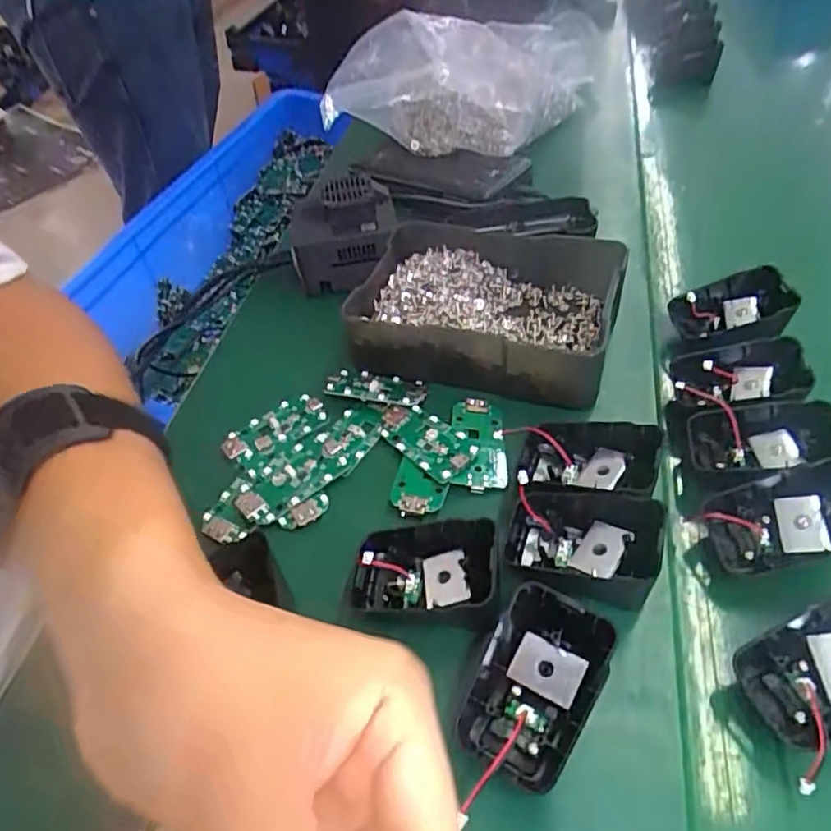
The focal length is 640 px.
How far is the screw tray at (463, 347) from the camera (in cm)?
42.2
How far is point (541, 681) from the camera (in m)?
0.24
